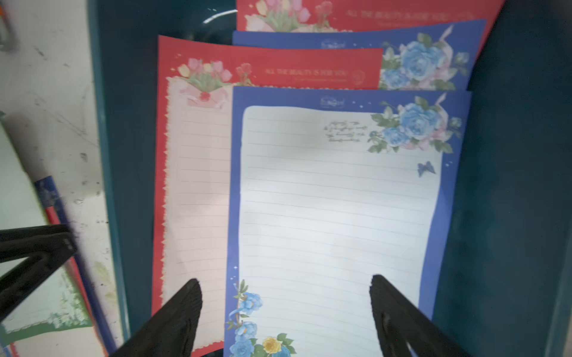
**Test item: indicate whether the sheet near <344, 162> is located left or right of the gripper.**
right

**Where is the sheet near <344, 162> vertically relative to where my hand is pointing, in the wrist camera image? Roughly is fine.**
up: 1 in

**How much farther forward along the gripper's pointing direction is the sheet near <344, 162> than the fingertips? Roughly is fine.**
approximately 3 in

